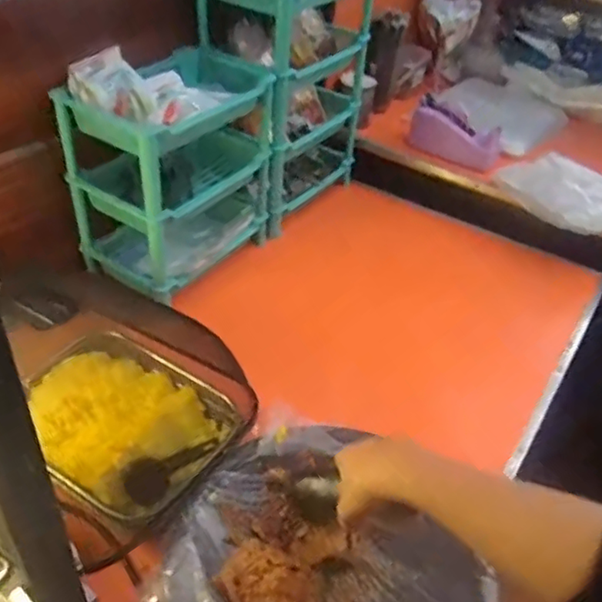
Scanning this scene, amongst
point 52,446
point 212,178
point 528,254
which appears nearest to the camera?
point 52,446

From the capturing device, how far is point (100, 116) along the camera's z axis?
83.8 cm

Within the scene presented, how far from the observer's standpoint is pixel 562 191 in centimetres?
116.2

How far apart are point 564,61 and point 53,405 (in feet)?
4.906

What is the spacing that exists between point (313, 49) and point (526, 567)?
1.020 metres

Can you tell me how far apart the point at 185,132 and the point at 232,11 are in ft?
1.167

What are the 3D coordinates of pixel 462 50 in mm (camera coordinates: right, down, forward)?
(458, -712, 1680)

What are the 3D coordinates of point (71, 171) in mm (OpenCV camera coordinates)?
(-362, -205, 934)

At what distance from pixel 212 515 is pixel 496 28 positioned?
1.503 meters

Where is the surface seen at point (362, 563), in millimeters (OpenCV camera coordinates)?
(69, 291, 654)

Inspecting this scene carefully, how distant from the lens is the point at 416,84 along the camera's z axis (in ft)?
5.363

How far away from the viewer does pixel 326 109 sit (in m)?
1.329

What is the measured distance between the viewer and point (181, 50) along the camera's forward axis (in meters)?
1.023

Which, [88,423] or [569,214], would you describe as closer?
[88,423]

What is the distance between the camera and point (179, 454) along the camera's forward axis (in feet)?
2.498

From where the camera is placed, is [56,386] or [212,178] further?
[212,178]

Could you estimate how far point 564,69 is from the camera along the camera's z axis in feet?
5.175

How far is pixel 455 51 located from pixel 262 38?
84.9 cm

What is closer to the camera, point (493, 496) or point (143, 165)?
point (493, 496)

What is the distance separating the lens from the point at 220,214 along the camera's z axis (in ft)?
3.905

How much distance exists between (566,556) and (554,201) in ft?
2.941

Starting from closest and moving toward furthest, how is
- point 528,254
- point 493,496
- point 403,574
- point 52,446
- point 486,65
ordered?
point 493,496 < point 403,574 < point 52,446 < point 528,254 < point 486,65

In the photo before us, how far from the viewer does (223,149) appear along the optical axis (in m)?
1.110
